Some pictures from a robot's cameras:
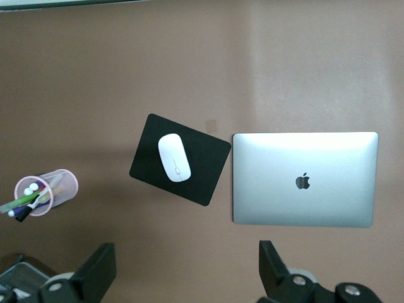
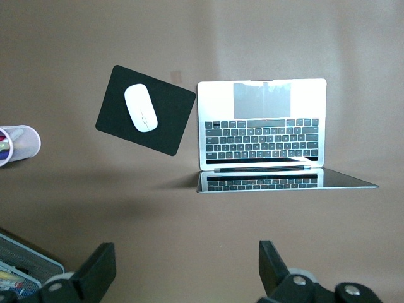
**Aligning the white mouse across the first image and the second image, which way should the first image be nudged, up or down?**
up

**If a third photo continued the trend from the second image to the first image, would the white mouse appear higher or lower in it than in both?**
lower

